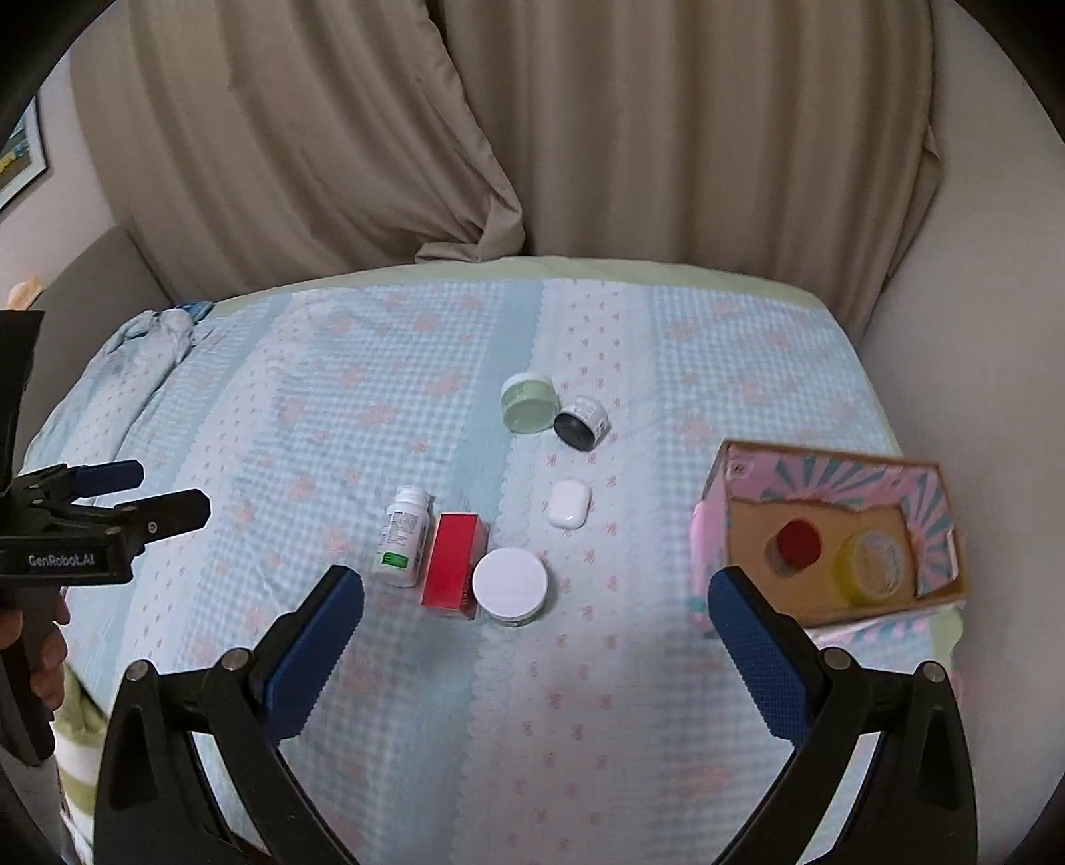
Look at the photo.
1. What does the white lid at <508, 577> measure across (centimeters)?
about 6.5 cm
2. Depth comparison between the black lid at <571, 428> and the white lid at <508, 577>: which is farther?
the black lid
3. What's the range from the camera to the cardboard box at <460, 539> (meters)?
about 0.377 m
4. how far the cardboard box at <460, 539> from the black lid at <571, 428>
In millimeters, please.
about 176 mm
